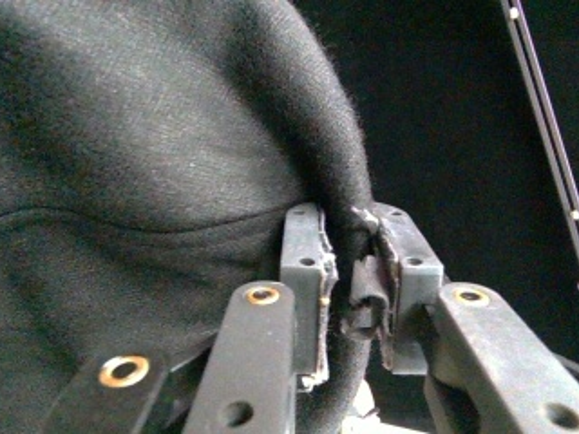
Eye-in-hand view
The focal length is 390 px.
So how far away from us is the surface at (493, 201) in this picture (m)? 1.084 m.
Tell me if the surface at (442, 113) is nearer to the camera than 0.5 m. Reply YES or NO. NO.
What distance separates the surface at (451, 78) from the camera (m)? 1.072 m.
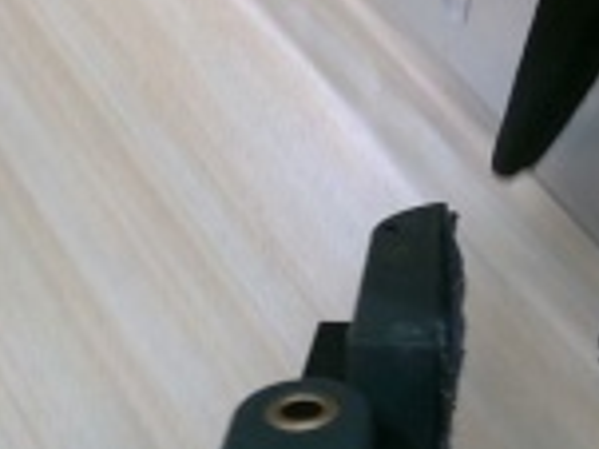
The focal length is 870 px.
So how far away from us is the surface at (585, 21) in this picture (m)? 0.132 m.
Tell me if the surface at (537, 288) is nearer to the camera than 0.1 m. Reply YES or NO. NO.
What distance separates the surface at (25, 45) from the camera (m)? 0.266 m.
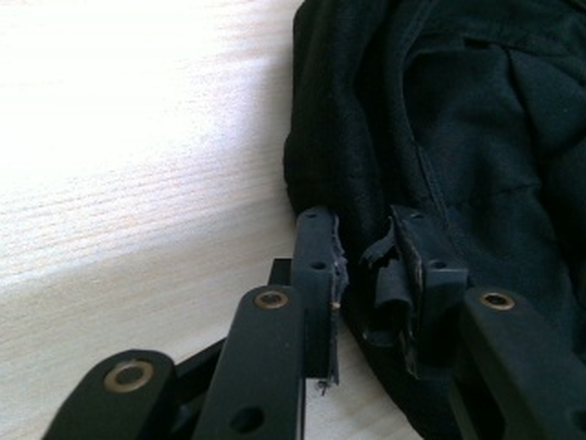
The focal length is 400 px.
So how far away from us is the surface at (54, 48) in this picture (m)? 0.125 m.
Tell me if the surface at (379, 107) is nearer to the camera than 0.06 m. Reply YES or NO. NO.
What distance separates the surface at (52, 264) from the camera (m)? 0.112 m.
